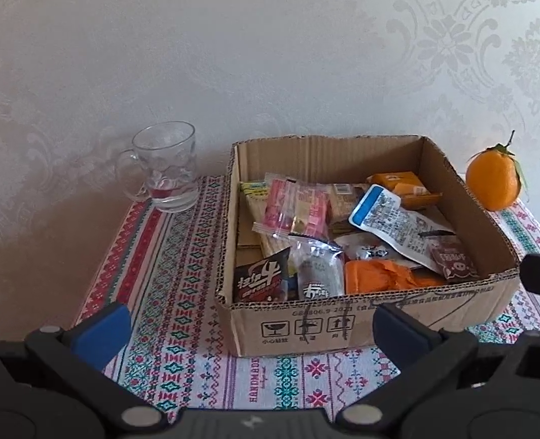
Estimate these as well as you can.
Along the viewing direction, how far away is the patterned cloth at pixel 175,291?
about 0.354 m
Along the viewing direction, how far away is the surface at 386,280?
about 0.313 m
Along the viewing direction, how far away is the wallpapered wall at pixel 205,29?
about 0.409 m
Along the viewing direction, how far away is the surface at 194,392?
about 0.270 m
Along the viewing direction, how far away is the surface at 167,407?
about 0.258 m
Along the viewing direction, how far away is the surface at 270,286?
about 0.305 m
